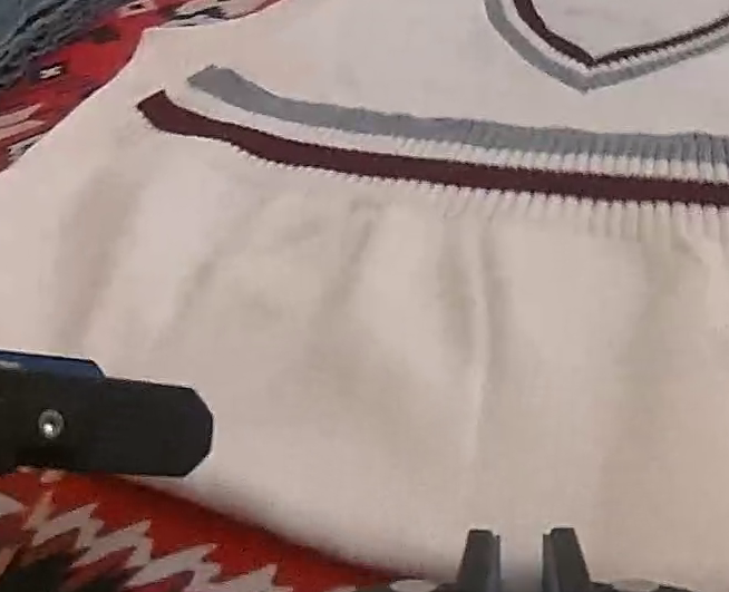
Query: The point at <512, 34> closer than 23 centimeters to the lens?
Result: nope
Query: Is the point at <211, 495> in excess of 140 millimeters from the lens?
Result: yep
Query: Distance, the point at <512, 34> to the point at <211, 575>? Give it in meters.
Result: 0.288 meters
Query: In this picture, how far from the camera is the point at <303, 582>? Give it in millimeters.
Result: 183 millimeters
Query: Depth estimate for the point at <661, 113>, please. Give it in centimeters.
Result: 29.8 centimeters
